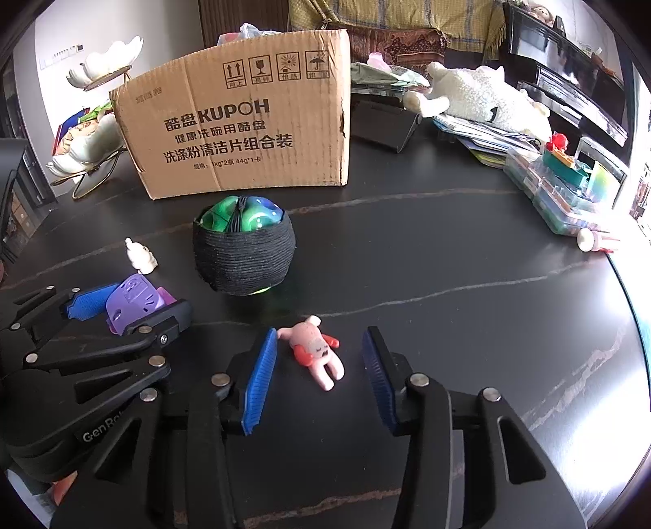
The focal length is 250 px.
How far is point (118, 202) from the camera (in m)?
0.271
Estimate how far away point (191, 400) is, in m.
0.063
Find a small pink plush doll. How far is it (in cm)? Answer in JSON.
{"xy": [310, 346], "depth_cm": 12.1}
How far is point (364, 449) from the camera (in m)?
0.098
